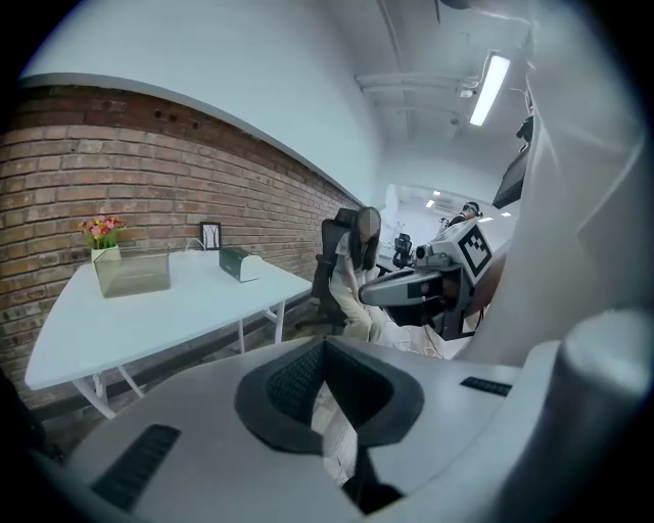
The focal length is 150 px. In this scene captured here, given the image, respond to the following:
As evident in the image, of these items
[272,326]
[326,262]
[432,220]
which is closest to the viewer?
[326,262]

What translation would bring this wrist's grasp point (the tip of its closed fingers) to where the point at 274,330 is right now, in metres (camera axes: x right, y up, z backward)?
(-0.475, -0.580, -1.206)

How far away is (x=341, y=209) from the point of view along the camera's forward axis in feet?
4.345

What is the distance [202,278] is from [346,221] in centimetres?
110.2

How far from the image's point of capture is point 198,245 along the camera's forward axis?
678mm

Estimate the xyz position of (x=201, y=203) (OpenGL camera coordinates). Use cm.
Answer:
(-62.6, 29.6, -63.5)

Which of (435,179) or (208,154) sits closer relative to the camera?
(208,154)

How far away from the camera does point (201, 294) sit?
0.347 metres

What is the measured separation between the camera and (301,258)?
157.4cm

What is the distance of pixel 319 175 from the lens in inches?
55.32

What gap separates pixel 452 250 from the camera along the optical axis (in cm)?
15.8

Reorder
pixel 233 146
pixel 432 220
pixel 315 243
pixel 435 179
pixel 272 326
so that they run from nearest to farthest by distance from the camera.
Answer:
pixel 233 146, pixel 272 326, pixel 315 243, pixel 435 179, pixel 432 220

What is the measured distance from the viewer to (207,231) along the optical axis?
68.3 cm

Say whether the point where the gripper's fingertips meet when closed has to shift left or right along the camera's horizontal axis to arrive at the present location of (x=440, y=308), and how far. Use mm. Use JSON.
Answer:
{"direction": "right", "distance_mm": 149}

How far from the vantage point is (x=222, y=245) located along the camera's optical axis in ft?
2.641

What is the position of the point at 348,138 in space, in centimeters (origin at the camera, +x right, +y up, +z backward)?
(26.3, 136.5, -142.5)

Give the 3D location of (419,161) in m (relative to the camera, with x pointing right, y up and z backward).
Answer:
(1.790, 1.902, -2.357)

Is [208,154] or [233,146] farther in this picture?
[233,146]

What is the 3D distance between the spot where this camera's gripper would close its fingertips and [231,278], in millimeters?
493

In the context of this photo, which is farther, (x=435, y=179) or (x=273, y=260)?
(x=435, y=179)

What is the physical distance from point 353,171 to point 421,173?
1.682 meters

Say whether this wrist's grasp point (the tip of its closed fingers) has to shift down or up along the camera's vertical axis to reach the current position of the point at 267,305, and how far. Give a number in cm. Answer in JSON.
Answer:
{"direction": "down", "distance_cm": 6.7}

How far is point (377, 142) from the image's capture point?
2.233 m

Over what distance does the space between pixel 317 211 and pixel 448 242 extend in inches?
59.77

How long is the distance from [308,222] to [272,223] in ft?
1.517

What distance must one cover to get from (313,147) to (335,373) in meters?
1.344

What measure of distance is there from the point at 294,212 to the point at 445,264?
1.268 metres
